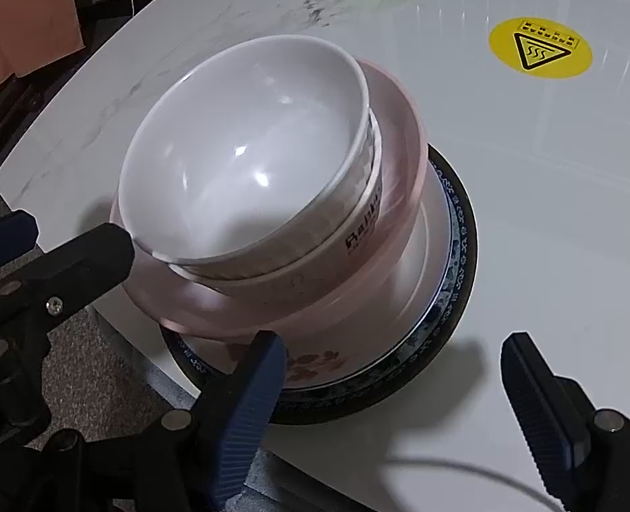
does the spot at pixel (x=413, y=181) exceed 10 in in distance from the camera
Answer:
no
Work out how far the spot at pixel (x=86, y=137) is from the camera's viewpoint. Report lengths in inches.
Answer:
Somewhere near 16.3 in.
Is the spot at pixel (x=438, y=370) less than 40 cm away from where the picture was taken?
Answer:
yes
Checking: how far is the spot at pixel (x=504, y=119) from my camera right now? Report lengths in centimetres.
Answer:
Maybe 27.1 cm.
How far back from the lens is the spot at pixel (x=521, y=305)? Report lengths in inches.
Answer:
Somewhere near 8.3 in.
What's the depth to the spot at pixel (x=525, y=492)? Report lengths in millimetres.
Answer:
Maybe 169 mm.
